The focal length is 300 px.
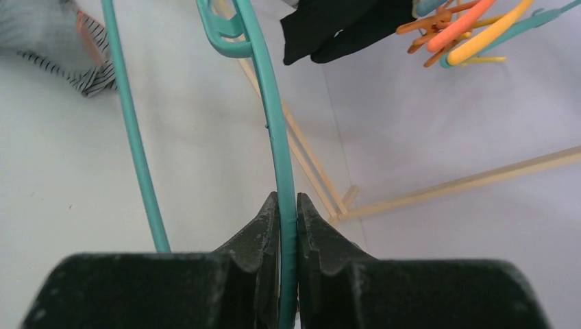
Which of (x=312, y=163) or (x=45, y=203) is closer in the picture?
(x=45, y=203)

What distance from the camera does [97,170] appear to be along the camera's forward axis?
372 mm

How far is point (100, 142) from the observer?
1.262ft

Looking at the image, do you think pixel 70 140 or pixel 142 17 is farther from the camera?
pixel 142 17

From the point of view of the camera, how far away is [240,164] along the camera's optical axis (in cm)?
54.3

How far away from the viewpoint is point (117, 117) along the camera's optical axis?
1.347 ft

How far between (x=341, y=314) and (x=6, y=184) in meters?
0.411

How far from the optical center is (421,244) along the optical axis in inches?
26.90

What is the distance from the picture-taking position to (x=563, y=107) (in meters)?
0.531

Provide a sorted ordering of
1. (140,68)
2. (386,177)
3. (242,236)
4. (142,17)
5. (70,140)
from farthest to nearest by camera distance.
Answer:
1. (386,177)
2. (142,17)
3. (140,68)
4. (70,140)
5. (242,236)

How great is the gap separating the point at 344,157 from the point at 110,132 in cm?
57.9

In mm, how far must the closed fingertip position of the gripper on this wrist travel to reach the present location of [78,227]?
316

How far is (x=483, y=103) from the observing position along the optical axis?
0.617 m

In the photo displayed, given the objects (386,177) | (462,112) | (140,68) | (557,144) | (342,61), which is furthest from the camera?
(342,61)

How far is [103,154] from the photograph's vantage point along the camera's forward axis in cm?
38.2

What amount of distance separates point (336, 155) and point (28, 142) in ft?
2.026

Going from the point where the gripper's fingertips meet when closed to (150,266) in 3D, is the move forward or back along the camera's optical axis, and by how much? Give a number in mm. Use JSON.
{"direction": "back", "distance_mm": 115}

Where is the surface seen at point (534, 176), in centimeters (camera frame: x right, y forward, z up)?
(45.9, 55.5, -2.2)

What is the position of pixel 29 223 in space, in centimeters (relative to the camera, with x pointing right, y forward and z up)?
(-28.0, 31.0, -6.2)

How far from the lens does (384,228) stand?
74.6 centimetres

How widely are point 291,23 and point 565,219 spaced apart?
1.894 ft

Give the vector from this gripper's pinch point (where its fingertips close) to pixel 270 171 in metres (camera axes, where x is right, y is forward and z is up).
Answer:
(-0.043, 0.442, 0.003)

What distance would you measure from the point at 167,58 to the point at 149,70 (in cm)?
4.7

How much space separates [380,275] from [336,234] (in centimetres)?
5.9

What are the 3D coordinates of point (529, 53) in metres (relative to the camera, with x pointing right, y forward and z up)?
(0.461, 0.569, 0.217)

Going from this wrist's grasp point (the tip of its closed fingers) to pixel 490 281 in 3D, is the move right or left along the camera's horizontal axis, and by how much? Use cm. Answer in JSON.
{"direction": "right", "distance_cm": 2.5}

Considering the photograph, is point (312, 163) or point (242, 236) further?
point (312, 163)
